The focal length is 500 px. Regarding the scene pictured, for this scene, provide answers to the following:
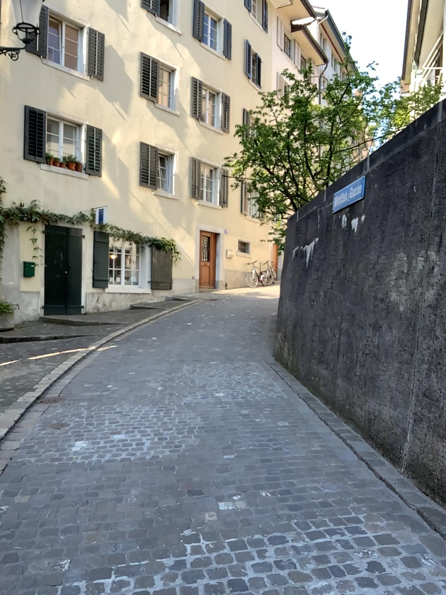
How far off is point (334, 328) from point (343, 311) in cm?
27

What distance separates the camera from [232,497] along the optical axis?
9.61 ft

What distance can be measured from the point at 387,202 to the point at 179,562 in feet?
9.81

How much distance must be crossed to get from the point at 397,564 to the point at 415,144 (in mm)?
2683

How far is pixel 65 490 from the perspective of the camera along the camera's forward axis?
9.94 feet

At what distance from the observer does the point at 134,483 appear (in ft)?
10.2

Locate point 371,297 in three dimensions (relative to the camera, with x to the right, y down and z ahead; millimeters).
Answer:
(1204, 14, 4062)

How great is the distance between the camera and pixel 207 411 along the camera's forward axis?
4691 mm

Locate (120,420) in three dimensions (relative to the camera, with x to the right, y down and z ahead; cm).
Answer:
(-91, 110, 439)

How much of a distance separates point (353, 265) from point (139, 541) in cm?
302

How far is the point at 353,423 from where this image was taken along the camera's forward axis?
4.14 meters

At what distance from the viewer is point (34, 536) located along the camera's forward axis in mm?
2514

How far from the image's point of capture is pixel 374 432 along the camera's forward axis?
372cm

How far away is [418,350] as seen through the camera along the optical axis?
3.23m

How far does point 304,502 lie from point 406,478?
72 cm

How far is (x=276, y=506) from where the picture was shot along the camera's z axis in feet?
9.24

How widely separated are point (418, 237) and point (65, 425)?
3198 mm

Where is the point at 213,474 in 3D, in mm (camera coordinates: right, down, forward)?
(-67, 1169, 3266)
